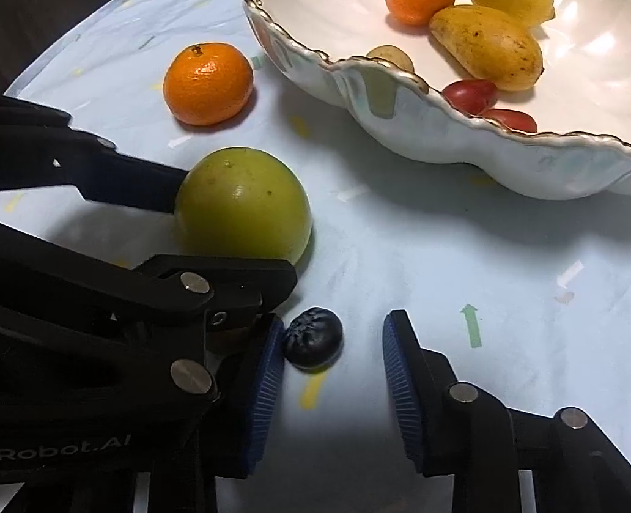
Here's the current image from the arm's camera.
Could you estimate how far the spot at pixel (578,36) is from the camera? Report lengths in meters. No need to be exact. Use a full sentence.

The distance from the camera to the spot at pixel (578,36) comes out to 0.19m.

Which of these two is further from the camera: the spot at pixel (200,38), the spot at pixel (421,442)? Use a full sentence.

For the spot at pixel (200,38) versus the spot at pixel (421,442), the deeper object is the spot at pixel (200,38).

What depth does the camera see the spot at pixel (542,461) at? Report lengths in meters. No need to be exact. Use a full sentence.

In this image, the depth of the spot at pixel (542,461) is roughly 0.06m.

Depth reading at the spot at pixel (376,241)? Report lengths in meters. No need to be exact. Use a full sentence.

From the viewpoint of this photo, the spot at pixel (376,241) is 0.15m away.

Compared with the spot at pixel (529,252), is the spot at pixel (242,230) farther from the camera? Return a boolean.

false

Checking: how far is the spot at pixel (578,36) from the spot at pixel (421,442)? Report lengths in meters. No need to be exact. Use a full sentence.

The spot at pixel (578,36) and the spot at pixel (421,442) sit about 0.29m from each other.

